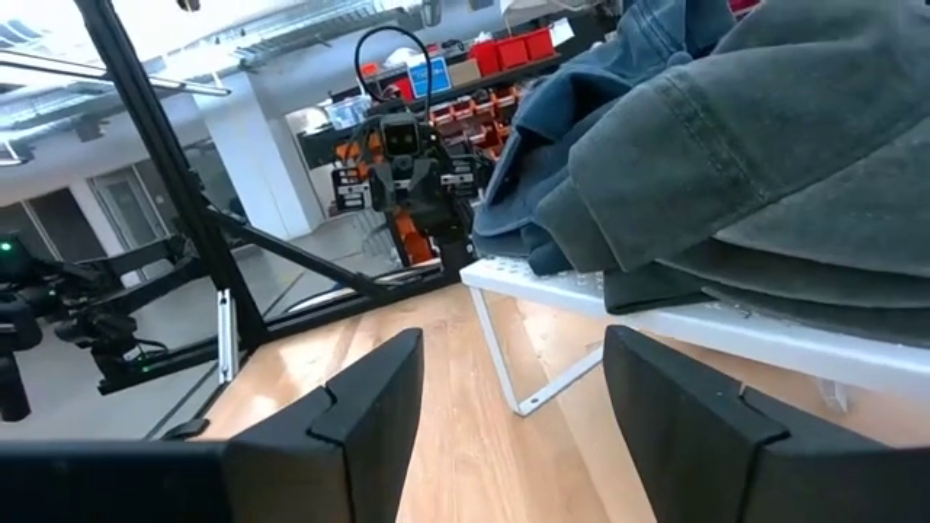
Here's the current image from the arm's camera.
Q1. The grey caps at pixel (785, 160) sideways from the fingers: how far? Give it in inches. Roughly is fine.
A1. Right 4 in.

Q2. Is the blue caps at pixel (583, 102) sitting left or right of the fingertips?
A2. Right.

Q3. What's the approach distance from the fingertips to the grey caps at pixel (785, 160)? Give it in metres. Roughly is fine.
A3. 0.07 m.

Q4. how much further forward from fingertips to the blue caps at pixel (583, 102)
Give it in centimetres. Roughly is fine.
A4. 20 cm.

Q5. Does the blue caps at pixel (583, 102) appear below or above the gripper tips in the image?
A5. Above.

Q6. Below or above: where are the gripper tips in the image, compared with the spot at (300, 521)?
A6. Above.

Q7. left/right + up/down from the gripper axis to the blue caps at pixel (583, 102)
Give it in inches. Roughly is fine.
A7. Right 2 in, up 2 in.

